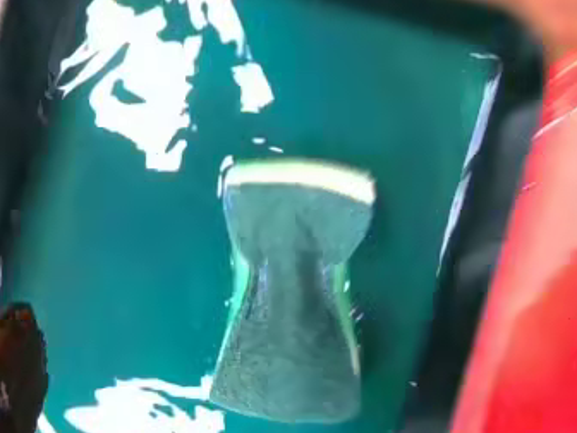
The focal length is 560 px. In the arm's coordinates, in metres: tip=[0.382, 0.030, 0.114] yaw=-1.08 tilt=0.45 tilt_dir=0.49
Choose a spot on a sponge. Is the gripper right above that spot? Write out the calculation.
Sponge: pixel (297, 201)
Going straight down, the gripper lands at: (321, 228)
Gap right in the image ~ -0.008 m
Gap up in the image ~ 0.009 m
Image right, in the arm's axes = (cos(yaw), sin(yaw)) = (cos(-1.08), sin(-1.08)) = (0.471, -0.882)
Image up, in the arm's axes = (-sin(yaw), cos(yaw)) = (0.882, 0.471)
Move = gap right * image right + gap up * image up = -0.008 * (0.471, -0.882) + 0.009 * (0.882, 0.471) = (0.004, 0.011) m
New position = tip + move = (0.382, 0.030) + (0.004, 0.011) = (0.386, 0.041) m
Length of the move = sqrt(0.004**2 + 0.011**2) = 0.012 m
Lined up (within 0.02 m)? 0.012 < 0.02, so yes
